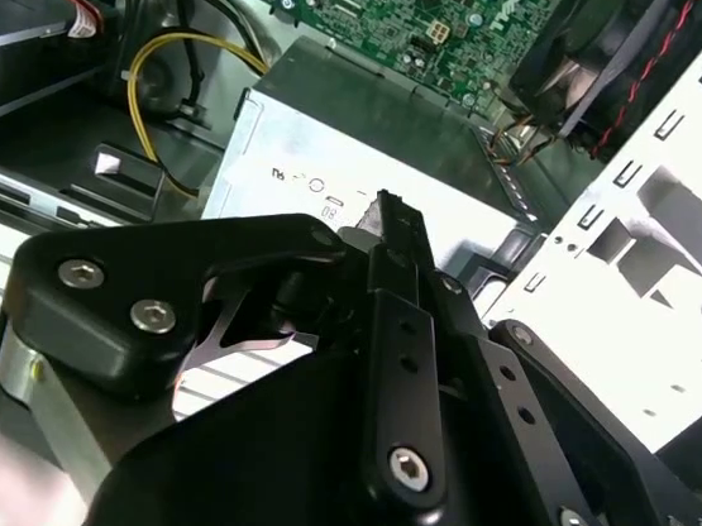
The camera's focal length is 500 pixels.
In camera coordinates, the spot at (585, 359) has a depth of 47.1cm.
A straight line from the spot at (552, 329) to the spot at (621, 319) would be 6.1cm long.
The vector from the spot at (219, 195) to the spot at (467, 440) has a length of 17.0cm.
Seen from the camera, the spot at (467, 440) lies at a depth of 8.5cm.
The range from the camera to the spot at (219, 195) is 22.4cm.
The camera is separated from the spot at (552, 329) by 45.2cm.
